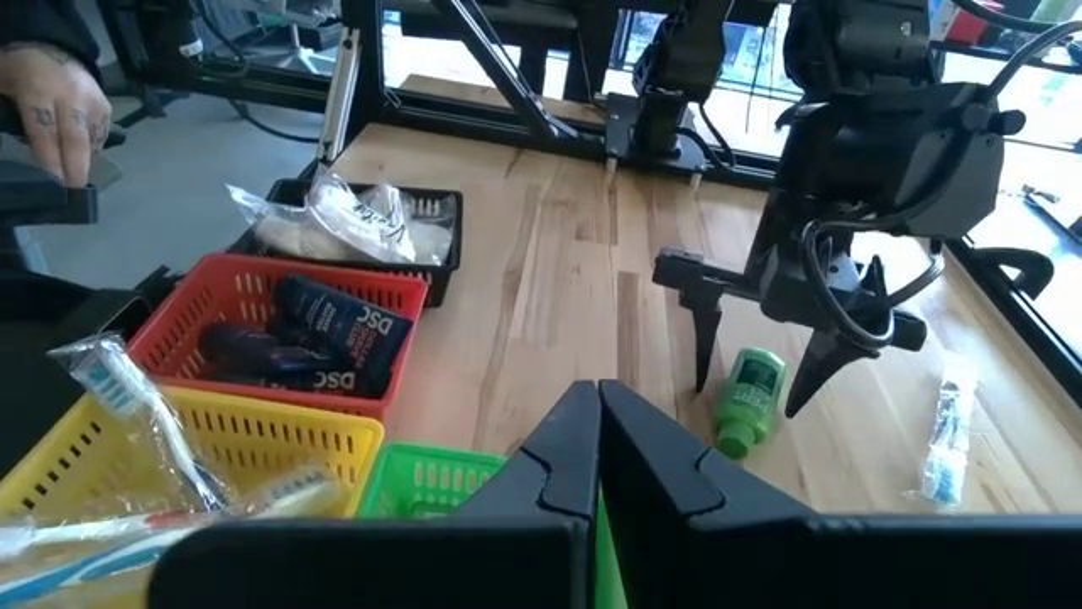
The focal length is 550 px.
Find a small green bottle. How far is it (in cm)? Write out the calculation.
Pixel: (746, 408)
Edge pixels: (722, 393), (775, 415)
Apparent span = √((775 − 722)² + (415 − 393)²) = 57 px
Real span ≈ 3.9 cm
Distance = focal length × real span / apparent span = 550 × 3.9 / 57 = 37.6 cm
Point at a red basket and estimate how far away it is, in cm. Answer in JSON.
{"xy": [224, 293], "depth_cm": 37.2}
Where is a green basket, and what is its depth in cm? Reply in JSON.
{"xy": [426, 479], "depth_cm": 29.2}
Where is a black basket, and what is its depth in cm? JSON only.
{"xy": [291, 188], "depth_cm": 44.3}
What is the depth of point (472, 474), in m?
0.290
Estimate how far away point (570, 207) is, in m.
0.590
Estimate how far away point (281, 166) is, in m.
2.058
